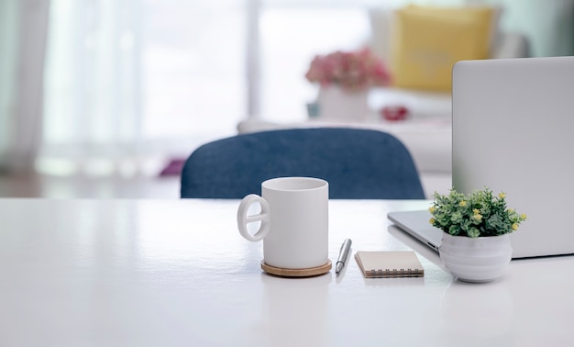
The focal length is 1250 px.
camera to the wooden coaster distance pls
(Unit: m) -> 1.49 metres.
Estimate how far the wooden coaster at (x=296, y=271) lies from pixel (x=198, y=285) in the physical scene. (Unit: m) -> 0.12 metres.
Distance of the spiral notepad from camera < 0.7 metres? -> No.
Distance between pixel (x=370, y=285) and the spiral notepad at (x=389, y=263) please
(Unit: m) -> 0.07 metres.
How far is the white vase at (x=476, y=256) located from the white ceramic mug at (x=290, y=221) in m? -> 0.22 metres.
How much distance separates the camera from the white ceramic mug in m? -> 1.49 metres.
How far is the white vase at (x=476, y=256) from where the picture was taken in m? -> 1.46 metres.
